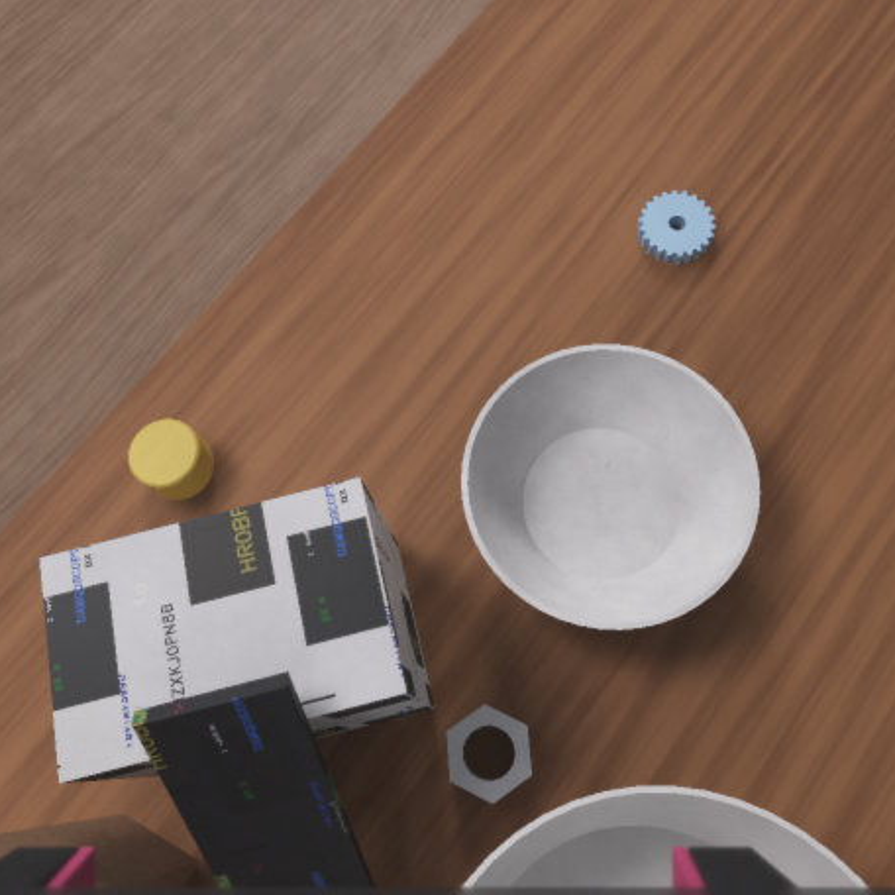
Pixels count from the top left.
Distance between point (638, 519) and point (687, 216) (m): 0.15
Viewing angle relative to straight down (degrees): 19
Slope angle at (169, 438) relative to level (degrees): 0
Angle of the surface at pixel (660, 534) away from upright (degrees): 89
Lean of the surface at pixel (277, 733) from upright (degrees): 41
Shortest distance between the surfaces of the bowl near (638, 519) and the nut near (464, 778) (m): 0.05
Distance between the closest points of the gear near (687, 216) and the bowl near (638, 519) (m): 0.07
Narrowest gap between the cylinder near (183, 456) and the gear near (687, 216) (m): 0.23
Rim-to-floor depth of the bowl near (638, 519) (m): 0.04
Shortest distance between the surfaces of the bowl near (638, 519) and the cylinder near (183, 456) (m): 0.12
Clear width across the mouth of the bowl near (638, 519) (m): 0.11
